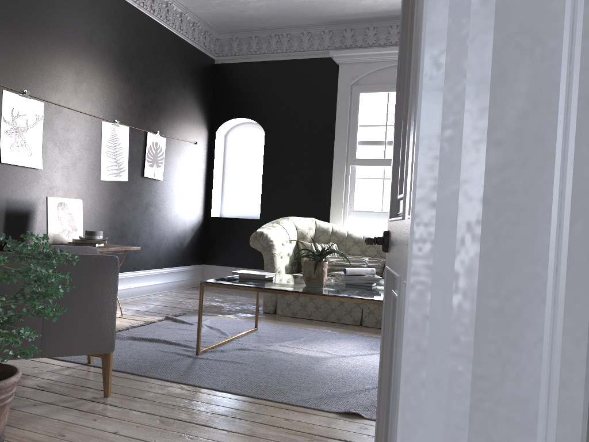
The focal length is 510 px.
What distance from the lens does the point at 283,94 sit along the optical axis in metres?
7.56

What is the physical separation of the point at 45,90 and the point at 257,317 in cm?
300

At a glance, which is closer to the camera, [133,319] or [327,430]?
[327,430]

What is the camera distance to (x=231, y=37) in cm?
777

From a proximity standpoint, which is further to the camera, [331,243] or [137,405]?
[331,243]

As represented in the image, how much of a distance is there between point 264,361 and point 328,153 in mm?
4170

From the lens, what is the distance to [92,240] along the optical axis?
478 centimetres

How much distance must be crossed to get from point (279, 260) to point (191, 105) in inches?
117

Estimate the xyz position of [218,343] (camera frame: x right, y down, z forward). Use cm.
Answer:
(-62, 91, 415)

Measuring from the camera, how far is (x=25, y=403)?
2.70m

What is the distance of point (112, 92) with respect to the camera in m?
5.83

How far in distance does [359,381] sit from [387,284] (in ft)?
6.05

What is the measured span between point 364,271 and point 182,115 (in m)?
4.21

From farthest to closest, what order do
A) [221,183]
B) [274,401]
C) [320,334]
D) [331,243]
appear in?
[221,183]
[331,243]
[320,334]
[274,401]

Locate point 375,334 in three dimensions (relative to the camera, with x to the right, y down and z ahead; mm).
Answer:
(794, 1016, 5013)

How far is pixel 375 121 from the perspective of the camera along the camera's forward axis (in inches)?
276

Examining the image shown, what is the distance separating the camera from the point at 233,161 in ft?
26.9

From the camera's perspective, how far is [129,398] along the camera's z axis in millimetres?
2864

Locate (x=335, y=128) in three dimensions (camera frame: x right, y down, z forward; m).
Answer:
(0.58, -1.44, 7.14)

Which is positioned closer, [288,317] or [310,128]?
[288,317]

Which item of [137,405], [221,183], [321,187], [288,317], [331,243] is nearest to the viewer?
[137,405]

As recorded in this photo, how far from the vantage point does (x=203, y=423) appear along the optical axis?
2573 millimetres

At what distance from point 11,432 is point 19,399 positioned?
0.46 metres
